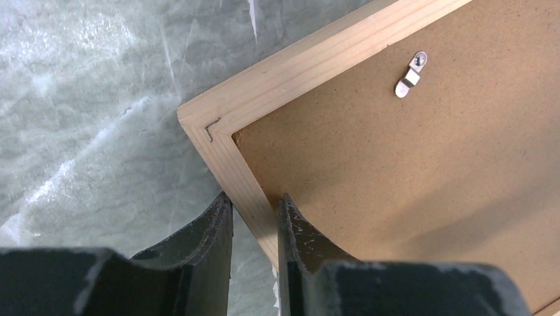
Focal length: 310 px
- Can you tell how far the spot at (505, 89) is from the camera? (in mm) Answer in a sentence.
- The spot at (505, 89) appears at a camera distance of 169 mm.
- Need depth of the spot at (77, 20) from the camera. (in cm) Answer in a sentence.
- Looking through the camera, the spot at (77, 20) is about 10.6 cm away.
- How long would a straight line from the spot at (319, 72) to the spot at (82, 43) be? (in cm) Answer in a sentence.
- The spot at (319, 72) and the spot at (82, 43) are 8.8 cm apart.
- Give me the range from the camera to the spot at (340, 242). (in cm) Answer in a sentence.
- The spot at (340, 242) appears at a camera distance of 17.6 cm.
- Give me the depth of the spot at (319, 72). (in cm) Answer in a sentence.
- The spot at (319, 72) has a depth from the camera of 12.1 cm.
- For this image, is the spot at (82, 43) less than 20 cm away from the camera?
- Yep
